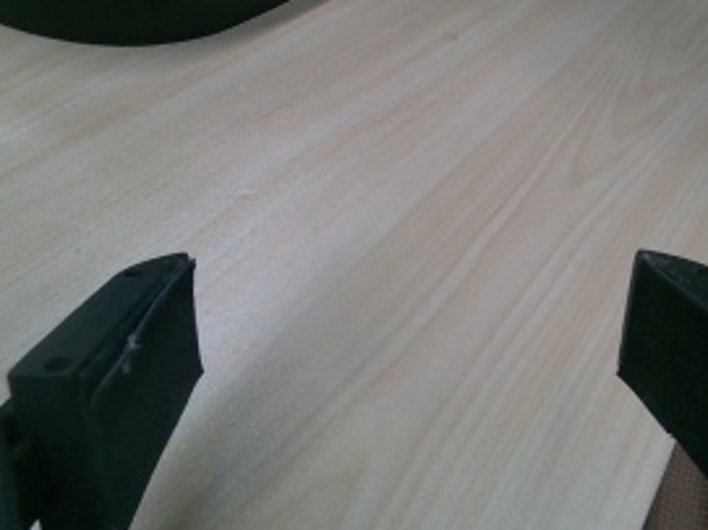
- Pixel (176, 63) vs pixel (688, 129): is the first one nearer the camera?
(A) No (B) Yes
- (B) Yes
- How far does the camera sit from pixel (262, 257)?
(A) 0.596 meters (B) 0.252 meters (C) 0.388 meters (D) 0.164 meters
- (D) 0.164 meters
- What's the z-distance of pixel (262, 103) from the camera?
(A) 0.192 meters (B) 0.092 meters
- (A) 0.192 meters
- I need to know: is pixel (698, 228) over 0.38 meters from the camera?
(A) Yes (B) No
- (B) No
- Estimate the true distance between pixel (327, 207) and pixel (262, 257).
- 0.028 meters
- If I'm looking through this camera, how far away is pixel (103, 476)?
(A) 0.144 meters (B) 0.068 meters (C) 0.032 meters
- (B) 0.068 meters
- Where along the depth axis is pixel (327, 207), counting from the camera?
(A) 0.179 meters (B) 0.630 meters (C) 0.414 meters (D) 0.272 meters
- (A) 0.179 meters
